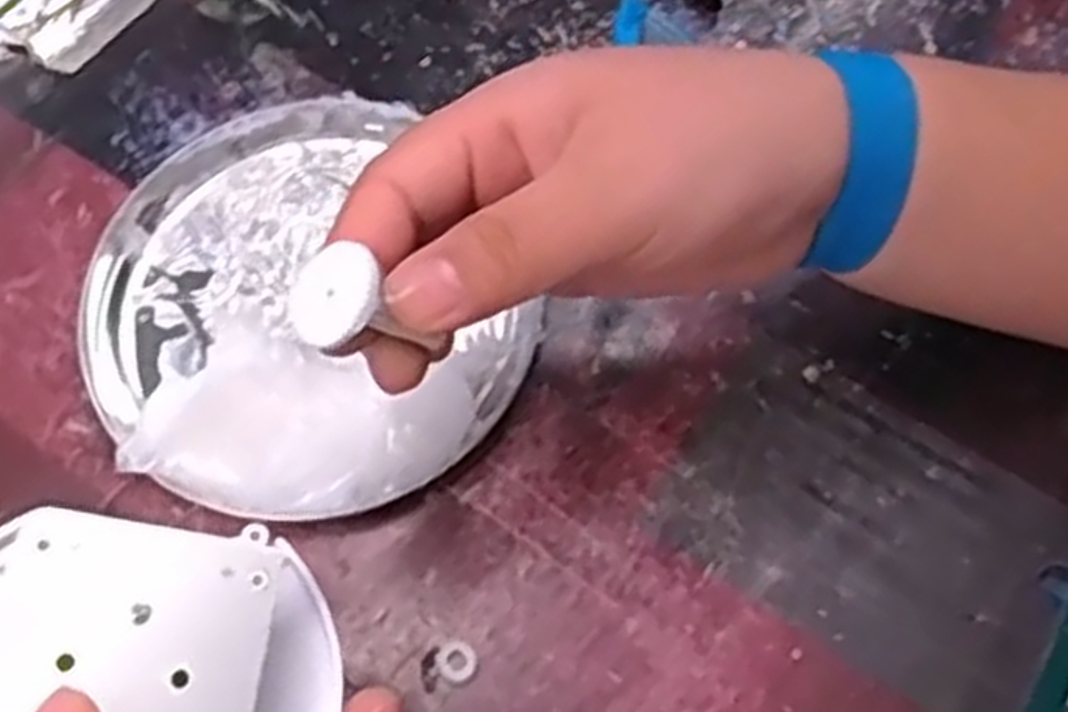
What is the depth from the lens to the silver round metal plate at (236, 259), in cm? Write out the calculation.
Edges: (77, 310), (544, 310)
Real size parallel to the image plane ~ 13.5 cm
Size in pixels = 544 - 77 = 467 px
Focal length ~ 1160 px
Distance from the camera = focal length * real size / size in pixels = 1160 * 13.5 / 467 = 33.5 cm
